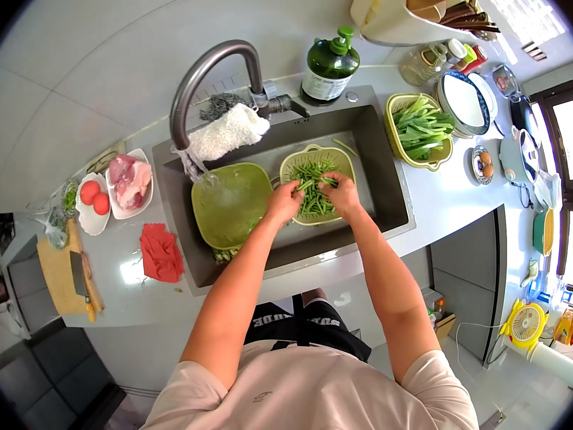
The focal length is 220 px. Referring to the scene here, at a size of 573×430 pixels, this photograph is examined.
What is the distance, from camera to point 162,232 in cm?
53.1

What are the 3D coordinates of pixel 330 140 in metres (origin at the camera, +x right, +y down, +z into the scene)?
(0.157, -0.265, 0.742)

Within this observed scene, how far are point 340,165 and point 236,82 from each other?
438 mm

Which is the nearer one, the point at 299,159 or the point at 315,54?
the point at 315,54

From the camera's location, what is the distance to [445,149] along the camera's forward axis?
489mm

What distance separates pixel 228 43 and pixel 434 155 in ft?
1.912

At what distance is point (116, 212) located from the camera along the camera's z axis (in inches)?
18.46

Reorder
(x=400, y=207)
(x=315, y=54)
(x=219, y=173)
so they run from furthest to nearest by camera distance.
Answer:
(x=219, y=173), (x=400, y=207), (x=315, y=54)

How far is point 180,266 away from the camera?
53.7 centimetres

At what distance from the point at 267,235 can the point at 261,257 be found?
4.7 cm

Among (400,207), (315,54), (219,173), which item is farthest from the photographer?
(219,173)

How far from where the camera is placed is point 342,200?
0.491 metres

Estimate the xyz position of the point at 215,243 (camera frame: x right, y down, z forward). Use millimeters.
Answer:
(-217, 86, 642)

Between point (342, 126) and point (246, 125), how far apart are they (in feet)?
1.592

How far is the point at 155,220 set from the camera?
1.746ft

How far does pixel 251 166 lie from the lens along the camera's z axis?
650mm

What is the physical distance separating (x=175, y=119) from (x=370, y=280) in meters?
0.440

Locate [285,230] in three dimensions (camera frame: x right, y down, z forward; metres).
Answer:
(-0.002, 0.053, 0.747)

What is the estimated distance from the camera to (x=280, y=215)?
471 mm

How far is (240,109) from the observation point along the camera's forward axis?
38.4 cm

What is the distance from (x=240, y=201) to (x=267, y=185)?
0.323 feet

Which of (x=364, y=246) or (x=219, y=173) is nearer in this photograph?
(x=364, y=246)
